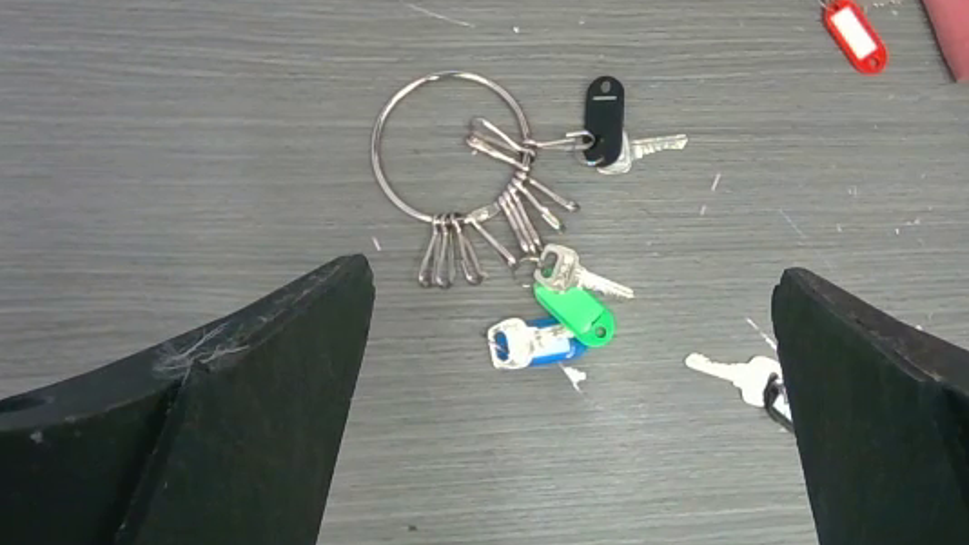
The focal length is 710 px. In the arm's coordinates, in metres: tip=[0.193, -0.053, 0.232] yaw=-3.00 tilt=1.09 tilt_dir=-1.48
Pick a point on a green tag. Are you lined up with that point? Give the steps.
Green tag: at (583, 315)
Where the gripper would land if it went straight down: (530, 317)
Error right in the image ≈ 0.027 m
Error up in the image ≈ 0.002 m
Image right, in the arm's axes = (cos(yaw), sin(yaw)) = (cos(-3.00), sin(-3.00)) = (-0.990, -0.141)
Image up, in the arm's axes = (-sin(yaw), cos(yaw)) = (0.141, -0.990)
Move = error right × image right + error up × image up = 0.027 × (-0.990, -0.141) + 0.002 × (0.141, -0.990) = (-0.026, -0.006) m
Target = tip + move = (0.193, -0.053) + (-0.026, -0.006) = (0.167, -0.059) m
Length of the move = √((-0.026)² + (-0.006)²) = 0.027 m
Lined up (within 0.02 m)? 0.027 ≥ 0.02, so no
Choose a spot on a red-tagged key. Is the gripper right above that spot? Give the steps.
Red-tagged key: at (844, 19)
Where the gripper would land if it went straight down: (530, 317)
Error right in the image ≈ 0.176 m
Error up in the image ≈ 0.173 m
Image right, in the arm's axes = (cos(yaw), sin(yaw)) = (cos(-3.00), sin(-3.00)) = (-0.990, -0.141)
Image up, in the arm's axes = (-sin(yaw), cos(yaw)) = (0.141, -0.990)
Move = error right × image right + error up × image up = 0.176 × (-0.990, -0.141) + 0.173 × (0.141, -0.990) = (-0.150, -0.196) m
Target = tip + move = (0.193, -0.053) + (-0.150, -0.196) = (0.043, -0.249) m
Length of the move = √((-0.150)² + (-0.196)²) = 0.247 m
Lined up (within 0.02 m)? 0.247 ≥ 0.02, so no
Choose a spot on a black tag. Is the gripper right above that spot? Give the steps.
Black tag: at (606, 93)
Where the gripper would land if it went straight down: (530, 317)
Error right in the image ≈ 0.037 m
Error up in the image ≈ 0.118 m
Image right, in the arm's axes = (cos(yaw), sin(yaw)) = (cos(-3.00), sin(-3.00)) = (-0.990, -0.141)
Image up, in the arm's axes = (-sin(yaw), cos(yaw)) = (0.141, -0.990)
Move = error right × image right + error up × image up = 0.037 × (-0.990, -0.141) + 0.118 × (0.141, -0.990) = (-0.020, -0.122) m
Target = tip + move = (0.193, -0.053) + (-0.020, -0.122) = (0.173, -0.175) m
Length of the move = √((-0.020)² + (-0.122)²) = 0.124 m
Lined up (within 0.02 m)? 0.124 ≥ 0.02, so no
